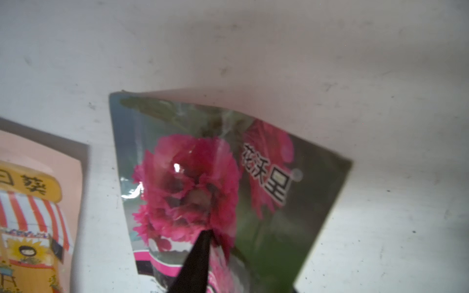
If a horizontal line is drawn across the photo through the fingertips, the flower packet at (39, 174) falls above it.
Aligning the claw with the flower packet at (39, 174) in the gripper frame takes 0.114 metres to the left and 0.029 metres up.
